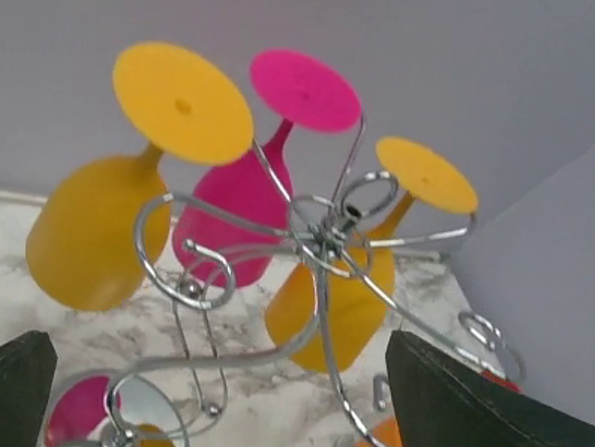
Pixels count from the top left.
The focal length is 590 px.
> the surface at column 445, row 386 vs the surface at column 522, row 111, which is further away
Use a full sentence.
Of the surface at column 445, row 386 and the surface at column 522, row 111, the one sitting further away is the surface at column 522, row 111.
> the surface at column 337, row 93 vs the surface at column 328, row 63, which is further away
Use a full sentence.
Of the surface at column 337, row 93 and the surface at column 328, row 63, the one sitting further away is the surface at column 328, row 63.
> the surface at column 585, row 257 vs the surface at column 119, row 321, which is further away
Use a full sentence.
Of the surface at column 585, row 257 and the surface at column 119, row 321, the one sitting further away is the surface at column 585, row 257.
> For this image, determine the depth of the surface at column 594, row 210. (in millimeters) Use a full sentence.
The distance from the camera to the surface at column 594, row 210 is 949 mm.
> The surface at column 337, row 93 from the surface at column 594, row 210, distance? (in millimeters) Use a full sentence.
The real-world distance between the surface at column 337, row 93 and the surface at column 594, row 210 is approximately 712 mm.
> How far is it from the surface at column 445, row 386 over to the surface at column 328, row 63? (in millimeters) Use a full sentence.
As the crow flies, the surface at column 445, row 386 to the surface at column 328, row 63 is 548 mm.
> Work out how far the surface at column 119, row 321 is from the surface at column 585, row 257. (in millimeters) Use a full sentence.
distance from the surface at column 119, row 321 to the surface at column 585, row 257 is roughly 726 mm
